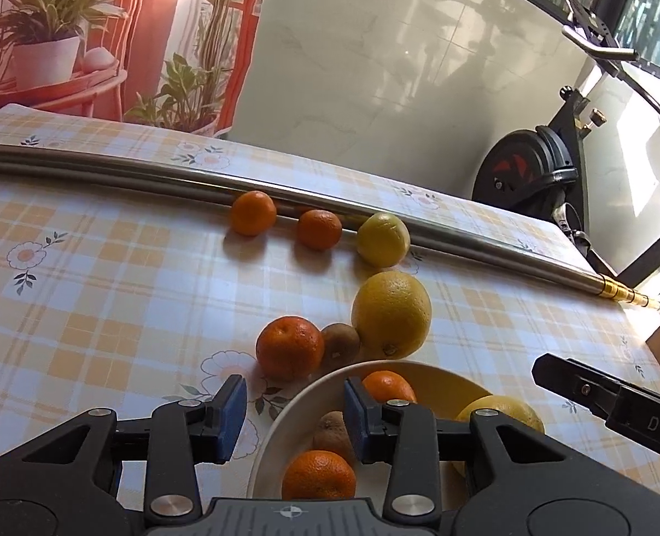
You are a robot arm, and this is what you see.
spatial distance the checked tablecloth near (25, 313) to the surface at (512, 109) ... 169.7 centimeters
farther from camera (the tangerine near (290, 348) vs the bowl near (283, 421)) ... the tangerine
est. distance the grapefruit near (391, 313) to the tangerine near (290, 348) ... 6.8 centimeters
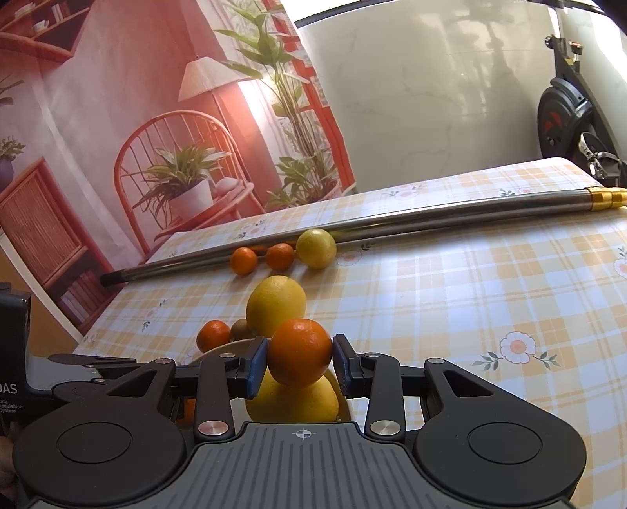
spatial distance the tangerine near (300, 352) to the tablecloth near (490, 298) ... 19.1 centimeters
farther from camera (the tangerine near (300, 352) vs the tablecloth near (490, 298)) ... the tablecloth
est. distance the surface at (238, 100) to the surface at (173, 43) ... 30.8 centimeters
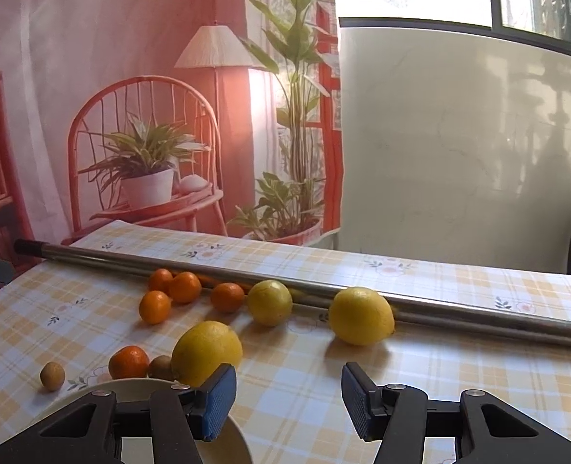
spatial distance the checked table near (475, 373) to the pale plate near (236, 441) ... 21.7 centimeters
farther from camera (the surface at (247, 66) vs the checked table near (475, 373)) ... the surface at (247, 66)
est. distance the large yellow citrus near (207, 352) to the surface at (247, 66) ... 88.3 centimeters
